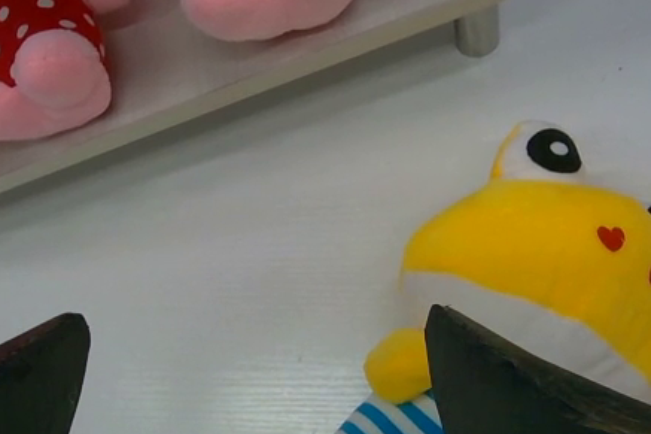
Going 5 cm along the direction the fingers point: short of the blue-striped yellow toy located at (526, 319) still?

no

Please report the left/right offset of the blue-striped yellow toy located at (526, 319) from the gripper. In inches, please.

3.7 in to the right, more or less.

